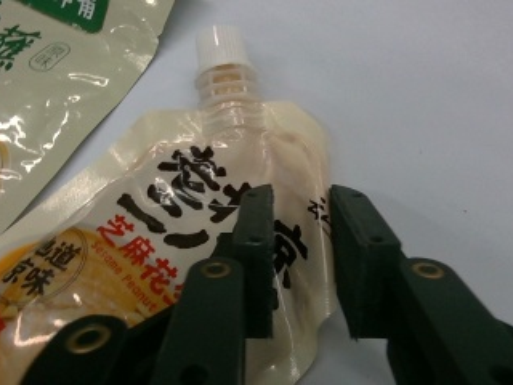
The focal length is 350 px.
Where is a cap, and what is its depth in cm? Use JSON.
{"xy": [220, 42], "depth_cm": 10.7}
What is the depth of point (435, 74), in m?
0.14
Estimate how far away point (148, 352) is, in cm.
6.2
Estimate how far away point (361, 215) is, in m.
0.08
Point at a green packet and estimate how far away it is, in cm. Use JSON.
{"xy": [40, 61], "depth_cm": 13.7}
